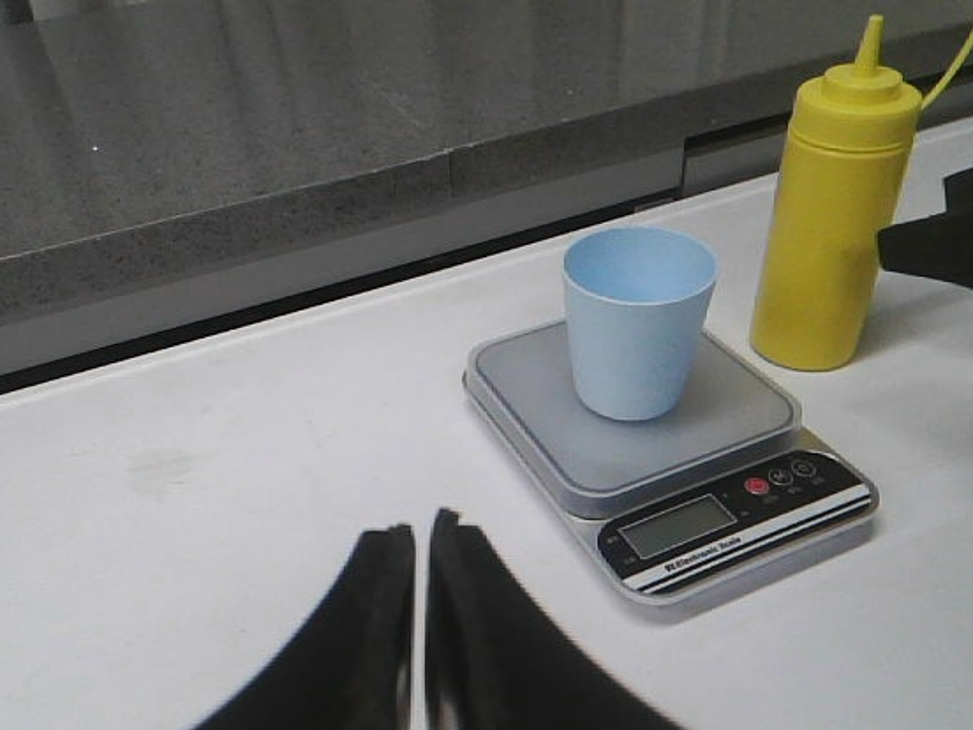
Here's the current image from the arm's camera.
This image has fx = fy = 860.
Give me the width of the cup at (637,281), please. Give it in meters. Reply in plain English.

The width of the cup at (637,281) is 0.063 meters.

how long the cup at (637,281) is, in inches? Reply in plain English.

In the real world, the longest dimension of the cup at (637,281) is about 4.0 inches.

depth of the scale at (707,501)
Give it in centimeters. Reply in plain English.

In this image, the depth of the scale at (707,501) is roughly 43.4 centimeters.

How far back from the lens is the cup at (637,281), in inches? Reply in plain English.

The distance between the lens and the cup at (637,281) is 18.3 inches.

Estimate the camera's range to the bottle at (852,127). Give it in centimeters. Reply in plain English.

The distance from the camera to the bottle at (852,127) is 43.7 centimeters.

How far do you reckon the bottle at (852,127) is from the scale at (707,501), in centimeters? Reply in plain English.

Between the bottle at (852,127) and the scale at (707,501), the distance is 20.1 centimeters.

